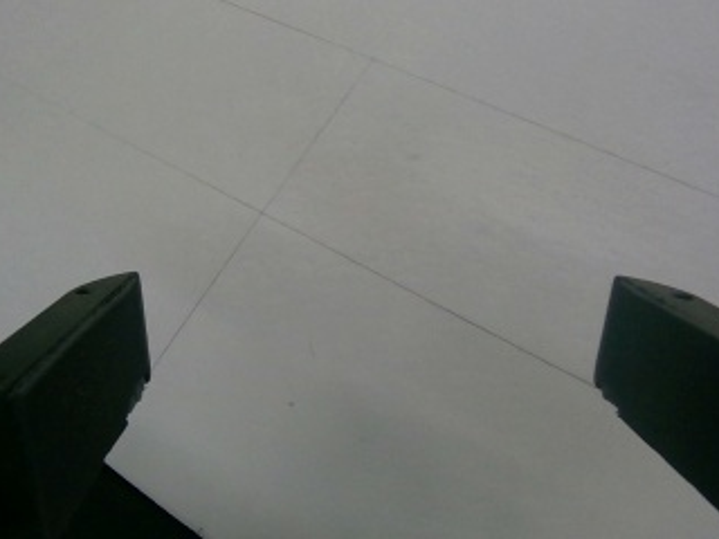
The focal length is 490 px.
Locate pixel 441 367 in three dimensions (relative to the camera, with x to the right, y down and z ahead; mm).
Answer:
(29, 35, 177)

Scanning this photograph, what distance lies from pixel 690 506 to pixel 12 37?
1.159 ft

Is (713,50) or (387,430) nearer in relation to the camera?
(387,430)

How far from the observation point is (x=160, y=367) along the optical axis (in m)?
0.178

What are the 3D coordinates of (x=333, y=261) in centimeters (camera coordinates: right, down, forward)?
(-1.0, -0.3, 19.2)

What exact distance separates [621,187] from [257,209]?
14.7 cm

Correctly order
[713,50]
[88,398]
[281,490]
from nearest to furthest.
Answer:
[88,398] < [281,490] < [713,50]

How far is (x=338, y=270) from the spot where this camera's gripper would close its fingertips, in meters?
0.079

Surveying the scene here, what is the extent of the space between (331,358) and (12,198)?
0.159 meters

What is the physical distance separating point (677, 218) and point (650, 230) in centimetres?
1.2

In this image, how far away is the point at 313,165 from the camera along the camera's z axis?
0.208 metres

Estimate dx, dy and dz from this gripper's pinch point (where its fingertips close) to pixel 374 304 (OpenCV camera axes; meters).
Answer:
(0.004, 0.007, 0.073)

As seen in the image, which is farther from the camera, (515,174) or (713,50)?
(713,50)

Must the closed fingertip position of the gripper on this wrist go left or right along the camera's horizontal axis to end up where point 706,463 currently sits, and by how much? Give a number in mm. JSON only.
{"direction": "right", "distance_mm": 49}

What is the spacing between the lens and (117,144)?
21.3 centimetres

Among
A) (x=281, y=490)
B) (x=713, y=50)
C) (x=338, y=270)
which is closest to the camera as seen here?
(x=281, y=490)

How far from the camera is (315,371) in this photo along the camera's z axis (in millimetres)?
177

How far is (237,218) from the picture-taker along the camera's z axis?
19.9cm

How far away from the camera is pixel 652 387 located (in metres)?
0.083

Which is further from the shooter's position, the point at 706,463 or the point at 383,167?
the point at 383,167

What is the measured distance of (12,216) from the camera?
201mm

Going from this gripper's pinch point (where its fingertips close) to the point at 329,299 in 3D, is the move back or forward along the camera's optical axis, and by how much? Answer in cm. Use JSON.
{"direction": "forward", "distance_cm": 7.4}

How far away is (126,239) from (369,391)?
11.7 cm

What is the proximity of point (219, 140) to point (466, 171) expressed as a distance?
108 millimetres

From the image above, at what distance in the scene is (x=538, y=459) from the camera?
0.166 m

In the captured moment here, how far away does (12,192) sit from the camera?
20.5cm

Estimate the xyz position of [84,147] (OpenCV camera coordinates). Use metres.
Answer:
(-0.126, -0.056, 0.213)
